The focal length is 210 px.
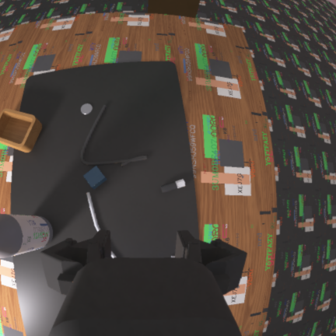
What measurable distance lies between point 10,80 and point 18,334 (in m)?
0.579

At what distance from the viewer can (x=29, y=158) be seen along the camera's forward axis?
32.8cm

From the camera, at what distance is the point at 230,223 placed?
356mm

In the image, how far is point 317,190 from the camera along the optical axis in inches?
51.05

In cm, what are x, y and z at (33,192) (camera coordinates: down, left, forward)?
(4.4, 24.0, 31.5)

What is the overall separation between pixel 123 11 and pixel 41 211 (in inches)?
74.59

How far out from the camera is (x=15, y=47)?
38.8 cm

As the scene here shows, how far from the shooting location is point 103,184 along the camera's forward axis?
33.8 cm

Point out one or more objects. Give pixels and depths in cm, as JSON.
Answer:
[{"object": "block", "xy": [95, 177], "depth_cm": 31.9}, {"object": "coin", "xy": [86, 109], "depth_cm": 36.5}, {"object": "tray", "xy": [16, 130], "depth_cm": 33.3}, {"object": "plug", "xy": [173, 186], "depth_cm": 34.1}, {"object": "bottle", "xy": [8, 235], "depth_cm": 17.9}]

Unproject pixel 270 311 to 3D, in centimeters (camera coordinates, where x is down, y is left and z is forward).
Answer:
(93.9, -73.1, 104.3)

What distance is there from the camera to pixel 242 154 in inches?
15.46

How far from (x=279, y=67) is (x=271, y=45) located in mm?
293

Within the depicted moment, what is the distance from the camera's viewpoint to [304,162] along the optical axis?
52.39 inches

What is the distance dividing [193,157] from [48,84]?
1.122 ft

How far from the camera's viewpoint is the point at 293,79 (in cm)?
153.1
